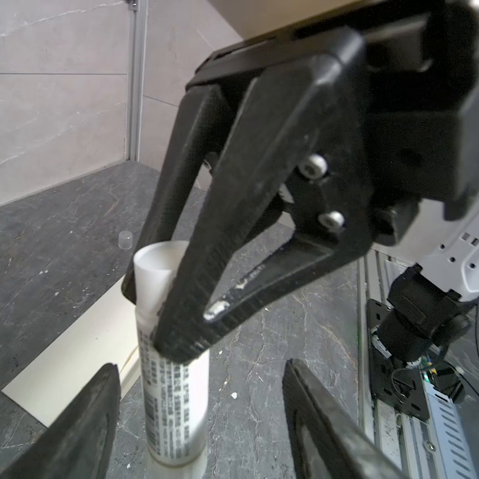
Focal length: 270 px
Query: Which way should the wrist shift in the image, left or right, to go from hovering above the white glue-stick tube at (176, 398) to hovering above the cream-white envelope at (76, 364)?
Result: Left
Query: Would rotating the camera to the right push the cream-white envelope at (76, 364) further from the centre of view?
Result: Yes
